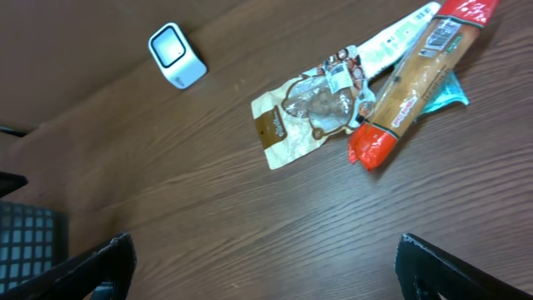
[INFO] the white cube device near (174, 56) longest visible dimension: 13.9 cm
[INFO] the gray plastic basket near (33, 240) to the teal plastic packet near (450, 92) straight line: 90.2 cm
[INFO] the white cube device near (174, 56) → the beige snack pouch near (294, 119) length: 32.7 cm
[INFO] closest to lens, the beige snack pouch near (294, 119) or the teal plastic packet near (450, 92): the teal plastic packet
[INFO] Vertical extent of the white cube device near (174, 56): 8.9 cm
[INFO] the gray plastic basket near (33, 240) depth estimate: 62.8 cm
